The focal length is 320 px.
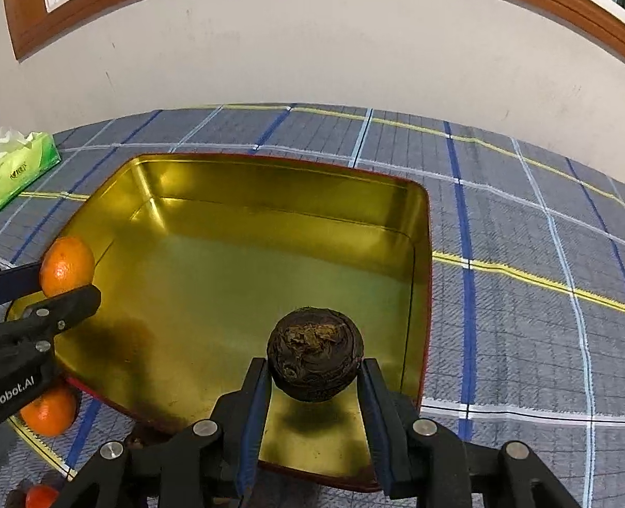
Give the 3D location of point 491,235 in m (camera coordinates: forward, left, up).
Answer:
(0.236, -0.150, 0.018)

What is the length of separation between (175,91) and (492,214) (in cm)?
59.3

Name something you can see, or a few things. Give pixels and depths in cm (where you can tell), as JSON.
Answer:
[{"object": "dark wrinkled fruit", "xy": [315, 355], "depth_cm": 10.7}, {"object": "small red fruit", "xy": [41, 502]}]

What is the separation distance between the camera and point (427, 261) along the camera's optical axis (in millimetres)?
150

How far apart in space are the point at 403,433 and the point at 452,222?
0.211 m

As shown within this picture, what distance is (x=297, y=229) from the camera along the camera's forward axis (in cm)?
23.3

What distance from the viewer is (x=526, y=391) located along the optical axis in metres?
0.146

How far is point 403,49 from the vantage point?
1.390 feet

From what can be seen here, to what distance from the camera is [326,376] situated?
0.342 ft

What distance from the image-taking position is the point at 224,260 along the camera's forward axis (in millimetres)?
215

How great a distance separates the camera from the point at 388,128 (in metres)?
0.358

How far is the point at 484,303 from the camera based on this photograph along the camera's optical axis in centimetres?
19.1

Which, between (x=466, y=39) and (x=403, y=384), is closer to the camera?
(x=403, y=384)

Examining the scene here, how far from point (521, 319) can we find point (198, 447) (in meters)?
0.210

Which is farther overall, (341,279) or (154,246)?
(154,246)

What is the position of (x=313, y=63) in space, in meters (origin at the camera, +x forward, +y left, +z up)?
(0.471, -0.001, 0.324)

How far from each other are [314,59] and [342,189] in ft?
1.244
